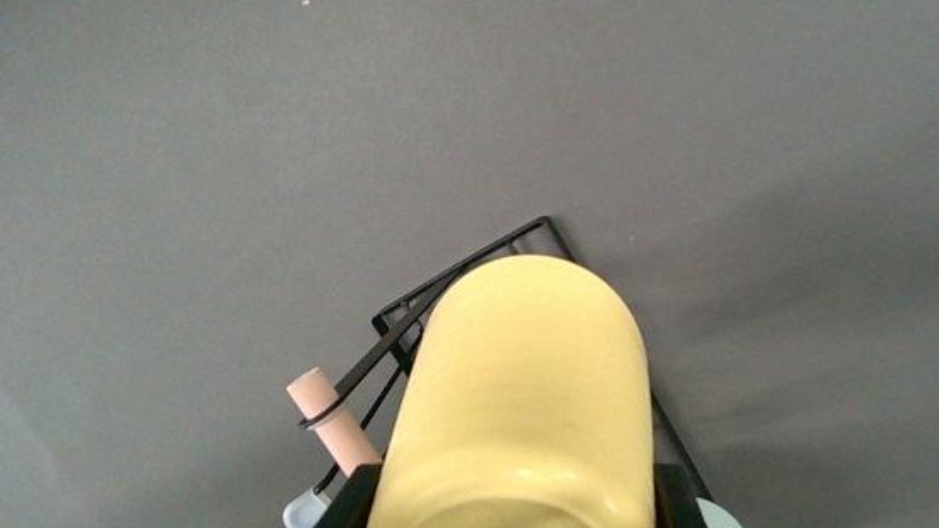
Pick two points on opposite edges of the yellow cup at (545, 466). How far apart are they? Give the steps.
Physical size ≈ 5.6 cm
Edges: (384, 466), (651, 466)
Size in pixels = 651 - 384 = 267 px
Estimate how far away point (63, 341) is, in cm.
47.0
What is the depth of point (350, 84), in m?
0.38
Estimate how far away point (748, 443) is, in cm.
41.1
